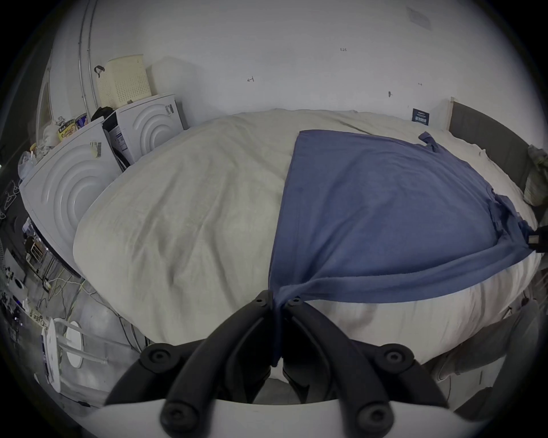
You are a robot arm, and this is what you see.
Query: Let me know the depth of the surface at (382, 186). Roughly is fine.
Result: 218 millimetres.
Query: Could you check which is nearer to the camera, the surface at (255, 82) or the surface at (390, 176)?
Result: The surface at (390, 176).
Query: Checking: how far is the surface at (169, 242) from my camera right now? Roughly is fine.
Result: 191 millimetres.
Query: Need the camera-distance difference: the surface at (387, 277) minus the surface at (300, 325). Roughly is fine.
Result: 53 millimetres.
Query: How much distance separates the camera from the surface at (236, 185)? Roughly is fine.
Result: 259 millimetres.
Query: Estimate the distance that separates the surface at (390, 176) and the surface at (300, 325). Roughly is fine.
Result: 287 millimetres.
